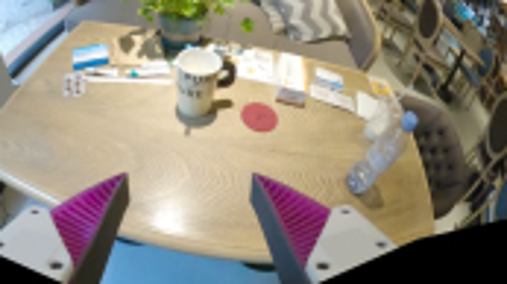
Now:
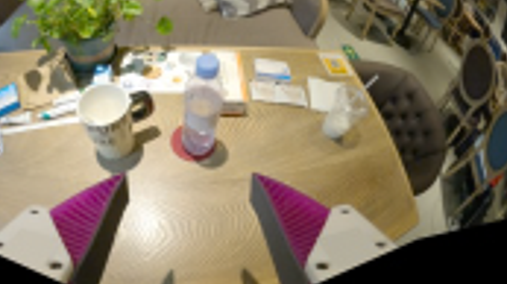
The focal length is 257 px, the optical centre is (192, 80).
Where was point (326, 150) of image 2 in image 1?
[364, 148]
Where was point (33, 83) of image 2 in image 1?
[125, 46]
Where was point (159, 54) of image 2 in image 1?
[237, 50]
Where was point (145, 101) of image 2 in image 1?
[230, 70]
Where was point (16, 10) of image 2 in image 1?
out of view
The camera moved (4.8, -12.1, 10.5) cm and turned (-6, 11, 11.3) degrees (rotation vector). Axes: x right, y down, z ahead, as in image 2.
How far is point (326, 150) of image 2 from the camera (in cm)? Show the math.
In image 1: (364, 148)
Lens distortion: too large to triangulate
Depth by eye ≈ 50.2 cm
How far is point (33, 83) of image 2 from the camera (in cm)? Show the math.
In image 1: (125, 46)
Lens distortion: too large to triangulate
Depth by eye ≈ 54.4 cm
